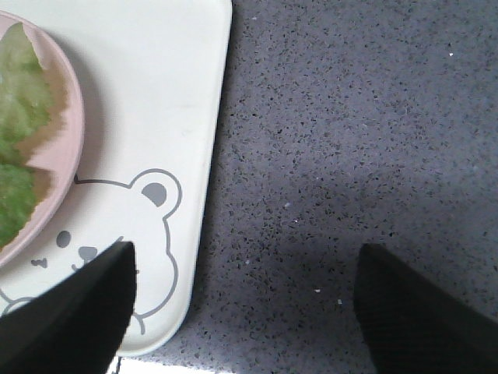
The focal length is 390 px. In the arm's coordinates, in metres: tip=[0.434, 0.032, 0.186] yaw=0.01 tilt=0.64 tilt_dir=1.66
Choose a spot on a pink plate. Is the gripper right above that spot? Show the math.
Pink plate: pixel (52, 151)
Going straight down, the gripper lands at: (256, 278)
Gap right in the picture ≈ -0.140 m
Gap up in the picture ≈ 0.083 m
Picture right, in the arm's axes = (cos(yaw), sin(yaw)) = (cos(0.01), sin(0.01)) = (1.000, 0.010)
Picture up, in the arm's axes = (-sin(yaw), cos(yaw)) = (-0.010, 1.000)
Move = gap right * picture right + gap up * picture up = -0.140 * (1.000, 0.010) + 0.083 * (-0.010, 1.000) = (-0.141, 0.082) m
New position = tip + move = (0.434, 0.032) + (-0.141, 0.082) = (0.293, 0.114) m
Length of the move = sqrt((-0.141)^2 + 0.082^2) = 0.163 m
Lined up (within 0.02 m)? 0.163 >= 0.02, so no
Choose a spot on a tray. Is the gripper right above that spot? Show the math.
Tray: pixel (148, 58)
Going straight down, the gripper lands at: (256, 278)
Gap right in the picture ≈ -0.081 m
Gap up in the picture ≈ 0.157 m
Picture right, in the arm's axes = (cos(yaw), sin(yaw)) = (cos(0.01), sin(0.01)) = (1.000, 0.010)
Picture up, in the arm's axes = (-sin(yaw), cos(yaw)) = (-0.010, 1.000)
Move = gap right * picture right + gap up * picture up = -0.081 * (1.000, 0.010) + 0.157 * (-0.010, 1.000) = (-0.083, 0.156) m
New position = tip + move = (0.434, 0.032) + (-0.083, 0.156) = (0.351, 0.188) m
Length of the move = sqrt((-0.083)^2 + 0.156^2) = 0.177 m
Lined up (within 0.02 m)? 0.177 >= 0.02, so no
